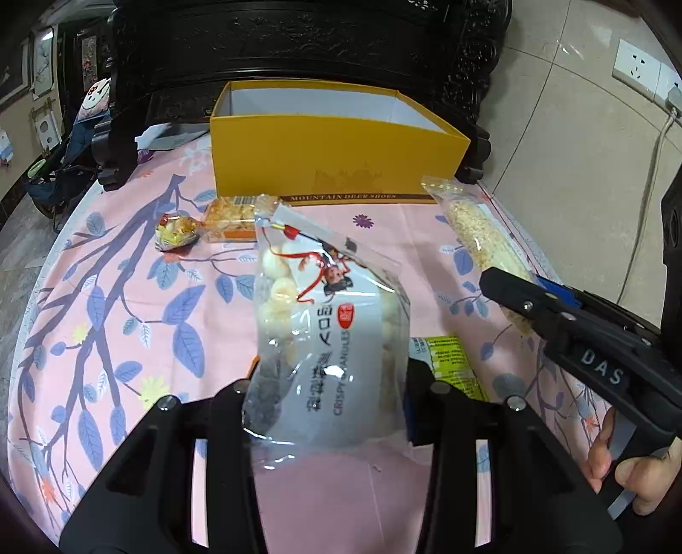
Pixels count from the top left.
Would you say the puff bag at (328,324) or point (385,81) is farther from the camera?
point (385,81)
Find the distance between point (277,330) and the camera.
8.6 cm
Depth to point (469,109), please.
39.8 cm
